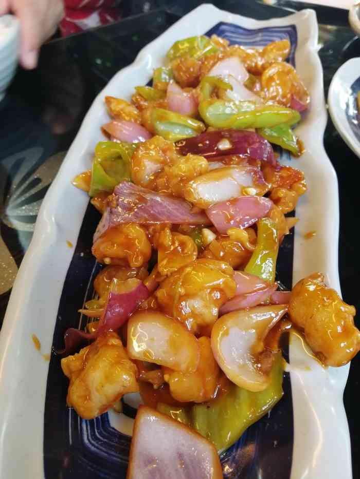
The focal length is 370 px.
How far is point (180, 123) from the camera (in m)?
0.317
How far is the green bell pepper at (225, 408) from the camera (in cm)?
23.0
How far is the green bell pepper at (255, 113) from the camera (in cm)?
32.3
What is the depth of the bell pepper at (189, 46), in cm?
39.1
